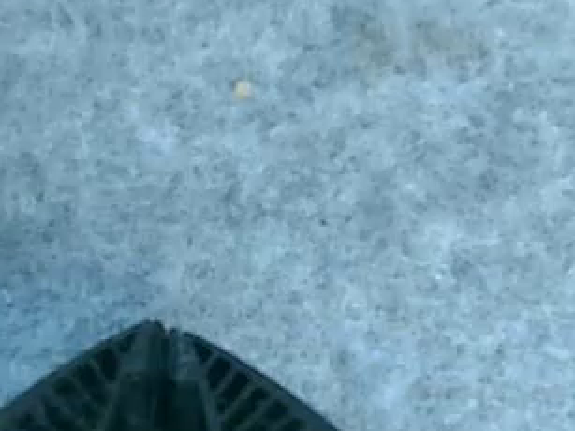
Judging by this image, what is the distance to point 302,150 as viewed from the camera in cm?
13.9

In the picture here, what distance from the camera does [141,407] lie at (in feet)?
0.360

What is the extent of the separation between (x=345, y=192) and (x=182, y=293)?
3.1 centimetres

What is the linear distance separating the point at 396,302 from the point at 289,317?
18 mm

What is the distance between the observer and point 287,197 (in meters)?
0.138

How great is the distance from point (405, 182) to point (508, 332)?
29 mm

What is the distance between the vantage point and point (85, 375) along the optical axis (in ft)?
0.362

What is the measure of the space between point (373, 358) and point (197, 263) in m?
0.032

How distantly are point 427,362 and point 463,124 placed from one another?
1.55 inches

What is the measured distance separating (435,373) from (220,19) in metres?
0.067

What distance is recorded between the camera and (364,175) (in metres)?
0.140

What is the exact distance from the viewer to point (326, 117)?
140 millimetres

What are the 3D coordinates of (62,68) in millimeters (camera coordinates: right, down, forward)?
(-37, -24, 135)

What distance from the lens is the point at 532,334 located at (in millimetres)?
141

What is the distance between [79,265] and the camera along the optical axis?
0.435 ft

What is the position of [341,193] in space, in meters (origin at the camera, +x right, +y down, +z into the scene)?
(0.009, -0.004, 0.139)

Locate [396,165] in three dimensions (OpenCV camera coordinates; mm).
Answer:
(18, -8, 140)

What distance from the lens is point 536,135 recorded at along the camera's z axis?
14.4cm
